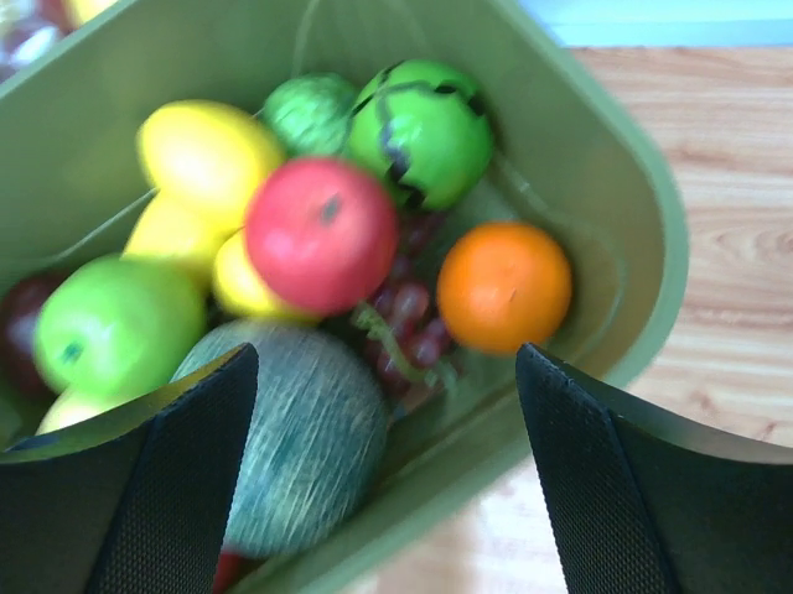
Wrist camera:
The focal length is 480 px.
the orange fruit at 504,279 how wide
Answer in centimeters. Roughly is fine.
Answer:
7
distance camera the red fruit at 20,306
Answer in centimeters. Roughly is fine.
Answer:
29
